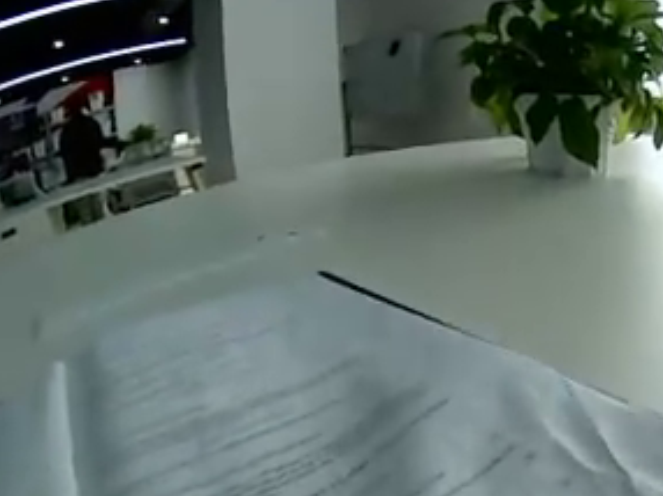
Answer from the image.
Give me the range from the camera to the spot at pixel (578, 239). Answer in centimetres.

Roughly 38 cm

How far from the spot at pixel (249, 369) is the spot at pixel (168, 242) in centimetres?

Roughly 40 cm

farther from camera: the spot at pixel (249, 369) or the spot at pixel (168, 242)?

The spot at pixel (168, 242)

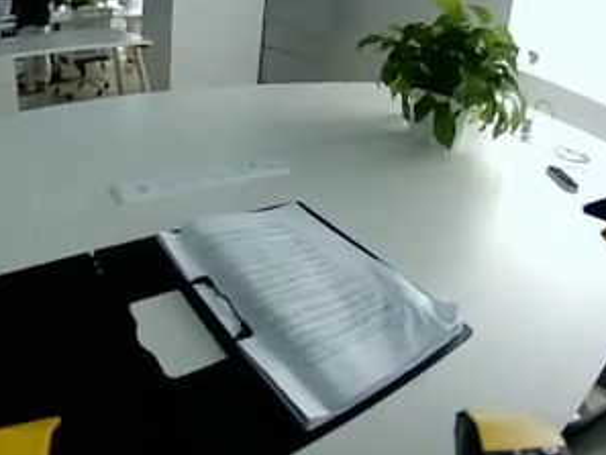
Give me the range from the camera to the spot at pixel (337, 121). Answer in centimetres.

Roughly 105 cm

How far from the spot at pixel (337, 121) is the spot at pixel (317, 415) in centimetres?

Roughly 85 cm

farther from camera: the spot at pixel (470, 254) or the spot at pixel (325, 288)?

The spot at pixel (470, 254)

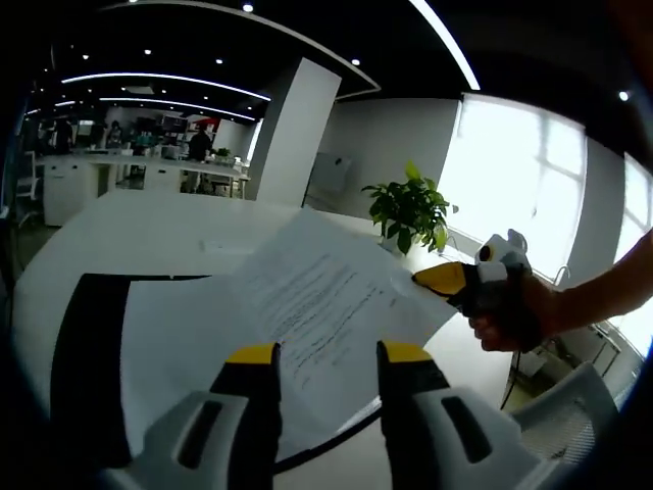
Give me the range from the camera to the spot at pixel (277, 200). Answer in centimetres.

Roughly 290 cm

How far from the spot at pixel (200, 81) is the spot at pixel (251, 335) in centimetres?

Roughly 544 cm

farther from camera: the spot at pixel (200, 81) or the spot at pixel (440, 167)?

The spot at pixel (200, 81)

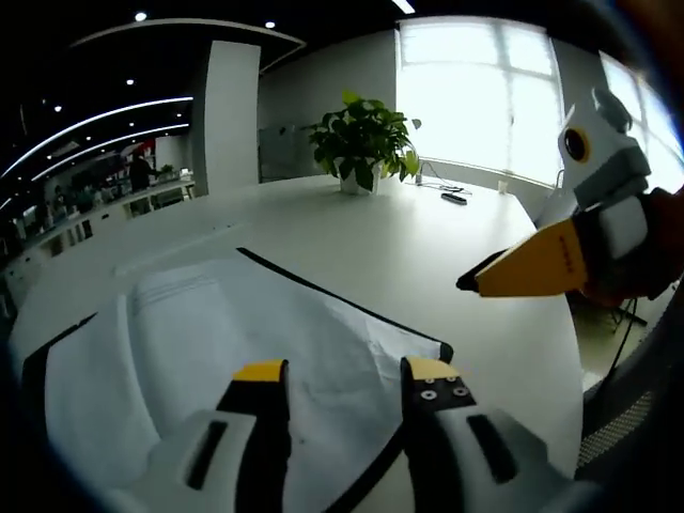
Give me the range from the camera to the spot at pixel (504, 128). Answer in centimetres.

Roughly 147 cm

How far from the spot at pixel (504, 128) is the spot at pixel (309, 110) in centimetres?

Roughly 249 cm

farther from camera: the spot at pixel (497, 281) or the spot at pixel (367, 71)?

The spot at pixel (367, 71)

